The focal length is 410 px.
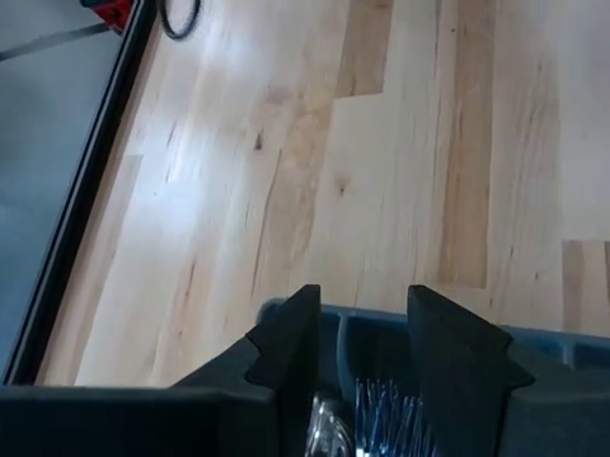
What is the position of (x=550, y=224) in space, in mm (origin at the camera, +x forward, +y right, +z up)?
(252, 157, 3)

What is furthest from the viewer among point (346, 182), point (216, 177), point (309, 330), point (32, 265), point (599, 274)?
point (32, 265)

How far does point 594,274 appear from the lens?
232mm

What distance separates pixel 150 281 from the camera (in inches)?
15.26

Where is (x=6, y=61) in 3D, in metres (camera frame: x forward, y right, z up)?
(2.573, -1.789, 1.006)

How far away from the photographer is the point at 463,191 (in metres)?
0.284

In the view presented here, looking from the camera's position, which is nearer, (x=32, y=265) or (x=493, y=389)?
(x=493, y=389)

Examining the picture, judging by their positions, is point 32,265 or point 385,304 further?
point 32,265

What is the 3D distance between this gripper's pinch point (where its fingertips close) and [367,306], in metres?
0.185

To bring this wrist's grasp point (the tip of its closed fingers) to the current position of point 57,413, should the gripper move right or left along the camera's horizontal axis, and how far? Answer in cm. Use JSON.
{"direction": "left", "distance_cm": 3.8}

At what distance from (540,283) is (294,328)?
0.727 feet

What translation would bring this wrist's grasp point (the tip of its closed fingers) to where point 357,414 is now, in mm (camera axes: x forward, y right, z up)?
(133, 15, -91)

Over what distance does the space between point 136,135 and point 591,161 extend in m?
0.435

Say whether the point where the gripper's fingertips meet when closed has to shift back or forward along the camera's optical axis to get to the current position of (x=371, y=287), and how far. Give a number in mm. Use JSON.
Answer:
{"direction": "forward", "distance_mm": 182}

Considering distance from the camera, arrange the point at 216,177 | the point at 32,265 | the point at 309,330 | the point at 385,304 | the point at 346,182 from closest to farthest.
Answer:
the point at 309,330, the point at 385,304, the point at 346,182, the point at 216,177, the point at 32,265

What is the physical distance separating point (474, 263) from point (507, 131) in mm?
100

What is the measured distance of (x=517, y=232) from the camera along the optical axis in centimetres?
25.9

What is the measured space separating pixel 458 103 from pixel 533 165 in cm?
7.6

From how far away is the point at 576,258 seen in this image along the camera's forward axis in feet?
0.784

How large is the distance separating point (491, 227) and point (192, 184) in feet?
0.898

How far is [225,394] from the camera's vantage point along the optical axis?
0.040m

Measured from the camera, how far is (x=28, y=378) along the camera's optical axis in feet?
1.336

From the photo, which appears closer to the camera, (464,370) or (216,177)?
(464,370)

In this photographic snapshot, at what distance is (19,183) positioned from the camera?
6.744 feet

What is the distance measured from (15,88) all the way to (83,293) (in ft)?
8.479

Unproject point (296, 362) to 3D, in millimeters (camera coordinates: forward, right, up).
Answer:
(69, -1, -22)

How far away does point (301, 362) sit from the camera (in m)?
0.074
